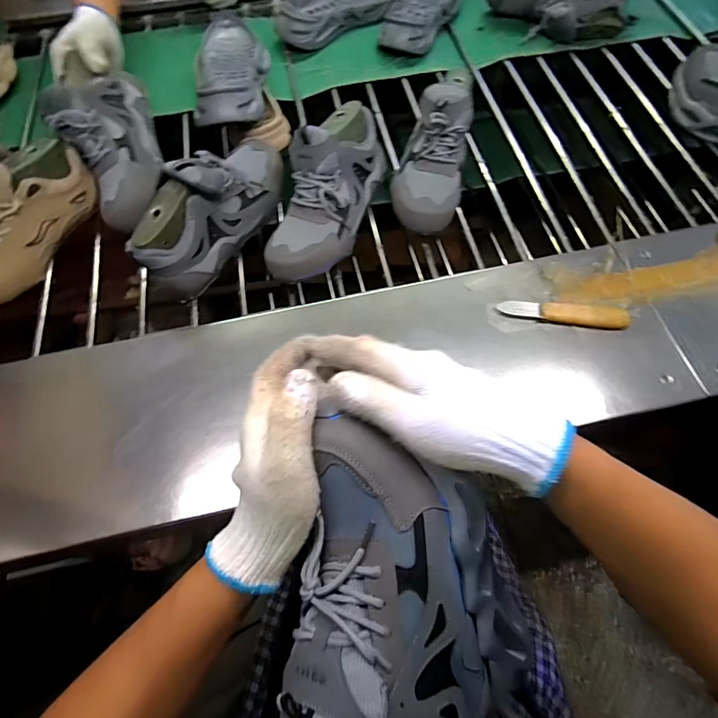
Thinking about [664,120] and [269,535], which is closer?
[269,535]

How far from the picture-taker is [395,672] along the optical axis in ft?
0.89

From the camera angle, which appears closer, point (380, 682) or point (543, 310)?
point (380, 682)

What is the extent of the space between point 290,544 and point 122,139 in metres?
0.65

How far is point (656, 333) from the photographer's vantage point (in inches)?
21.05

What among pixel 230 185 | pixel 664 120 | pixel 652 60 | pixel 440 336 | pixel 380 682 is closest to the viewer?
pixel 380 682

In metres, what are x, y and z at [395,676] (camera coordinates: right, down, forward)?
(0.023, 0.201, 0.270)

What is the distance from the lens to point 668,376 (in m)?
0.51

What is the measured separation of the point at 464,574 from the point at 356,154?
53.9 centimetres

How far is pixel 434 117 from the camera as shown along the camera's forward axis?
0.57m

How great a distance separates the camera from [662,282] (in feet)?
1.86

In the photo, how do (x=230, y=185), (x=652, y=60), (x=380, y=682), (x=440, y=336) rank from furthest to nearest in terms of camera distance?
1. (x=652, y=60)
2. (x=230, y=185)
3. (x=440, y=336)
4. (x=380, y=682)

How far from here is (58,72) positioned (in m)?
0.66

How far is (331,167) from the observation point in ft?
1.88

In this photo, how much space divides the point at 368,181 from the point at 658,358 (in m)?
0.46

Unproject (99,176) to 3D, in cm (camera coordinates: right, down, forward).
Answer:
(-39.5, -27.8, 64.8)

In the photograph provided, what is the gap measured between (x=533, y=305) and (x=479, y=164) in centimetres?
31.8

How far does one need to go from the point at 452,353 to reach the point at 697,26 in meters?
0.97

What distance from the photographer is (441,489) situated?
0.30 meters

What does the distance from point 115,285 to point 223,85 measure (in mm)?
429

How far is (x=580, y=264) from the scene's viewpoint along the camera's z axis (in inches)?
23.04

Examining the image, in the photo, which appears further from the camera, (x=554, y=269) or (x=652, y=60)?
(x=652, y=60)

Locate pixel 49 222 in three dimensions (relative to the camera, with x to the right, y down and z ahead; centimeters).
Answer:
(-44.6, -19.7, 61.4)
